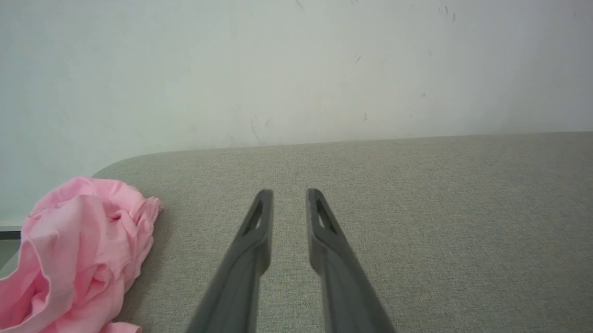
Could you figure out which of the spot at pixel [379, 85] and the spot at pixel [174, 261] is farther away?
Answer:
the spot at pixel [379, 85]
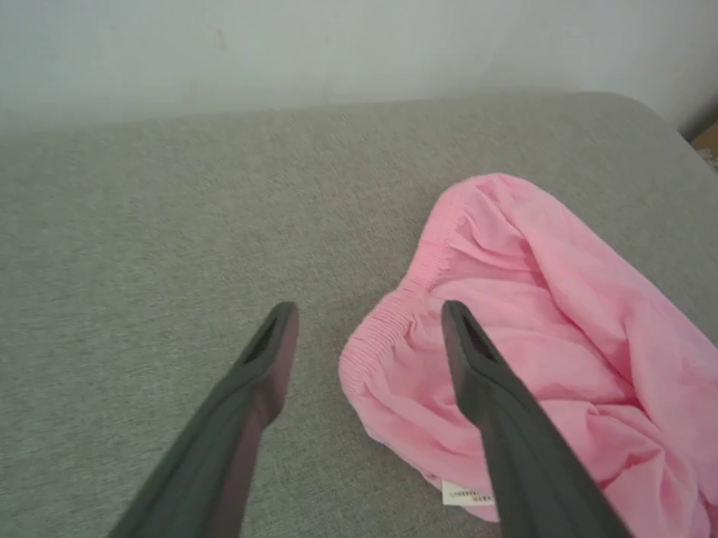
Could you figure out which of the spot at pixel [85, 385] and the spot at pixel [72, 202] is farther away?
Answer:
the spot at pixel [72, 202]
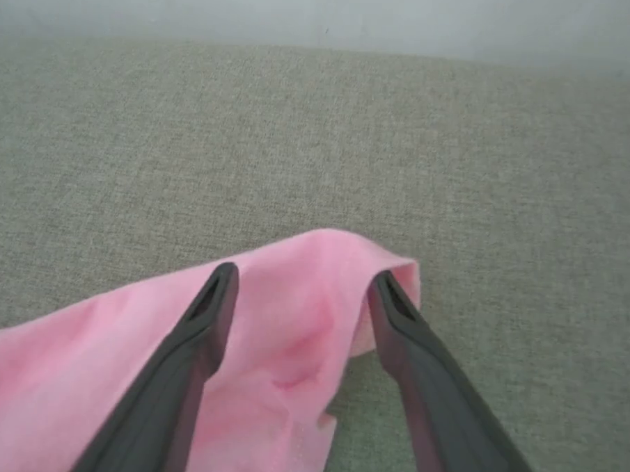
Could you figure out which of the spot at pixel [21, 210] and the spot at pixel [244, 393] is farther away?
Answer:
the spot at pixel [21, 210]
